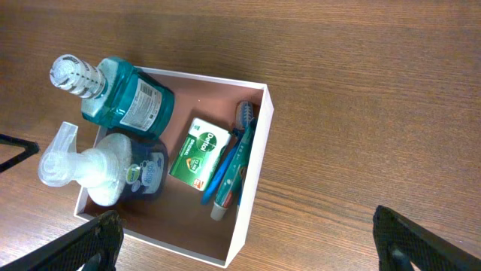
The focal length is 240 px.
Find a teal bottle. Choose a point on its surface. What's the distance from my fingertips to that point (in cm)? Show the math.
Where the fingertips would meet: at (237, 224), depth ≈ 9.5 cm
Teal bottle: at (128, 102), depth ≈ 28.2 cm
Ahead = object depth - fingertip depth = 28.2 - 9.5 = 18.7 cm
Right of the fingertips ≈ -12.8 cm
Down from the fingertips ≈ -7.3 cm
Total distance = √(ahead² + right² + down²) = √(18.7² + (-12.8)² + (-7.3)²) = 23.8 cm
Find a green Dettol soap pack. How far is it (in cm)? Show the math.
Location: (192, 169)
Opposite edges: (186, 182), (213, 125)
Size in pixels = √((213 - 186)² + (182 - 125)²) = 63 px
Physical size ≈ 8.4 cm
Depth = focal length × physical size / size in pixels = 240 × 8.4 / 63 = 32.0 cm
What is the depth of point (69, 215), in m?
0.390
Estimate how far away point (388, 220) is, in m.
0.085
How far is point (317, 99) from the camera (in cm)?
33.6
